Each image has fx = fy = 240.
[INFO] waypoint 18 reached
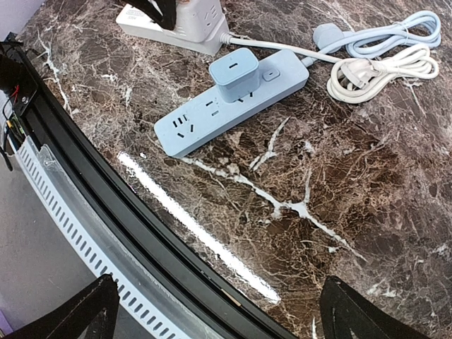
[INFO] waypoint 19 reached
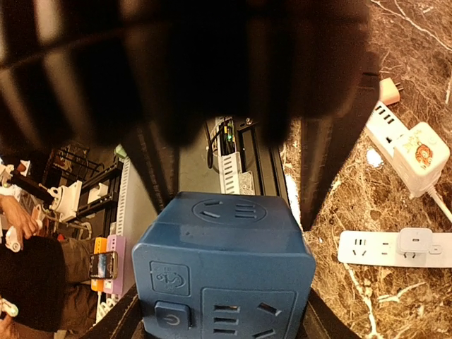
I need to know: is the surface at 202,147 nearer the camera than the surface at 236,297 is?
no
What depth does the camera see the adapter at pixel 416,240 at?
around 199 millimetres
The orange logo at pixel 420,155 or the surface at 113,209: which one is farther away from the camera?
the surface at 113,209
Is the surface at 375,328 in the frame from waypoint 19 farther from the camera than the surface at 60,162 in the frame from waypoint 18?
no
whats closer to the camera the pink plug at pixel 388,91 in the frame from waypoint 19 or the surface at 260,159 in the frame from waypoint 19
the pink plug at pixel 388,91 in the frame from waypoint 19
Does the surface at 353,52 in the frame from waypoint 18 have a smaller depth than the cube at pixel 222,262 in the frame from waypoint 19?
no
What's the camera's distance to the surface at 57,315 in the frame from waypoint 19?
around 671 millimetres
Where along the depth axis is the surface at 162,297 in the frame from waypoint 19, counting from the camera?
around 73 millimetres
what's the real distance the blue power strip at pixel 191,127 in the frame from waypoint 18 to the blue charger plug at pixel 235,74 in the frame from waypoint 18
around 73 millimetres
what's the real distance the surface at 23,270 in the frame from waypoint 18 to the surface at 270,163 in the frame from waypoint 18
around 430 millimetres
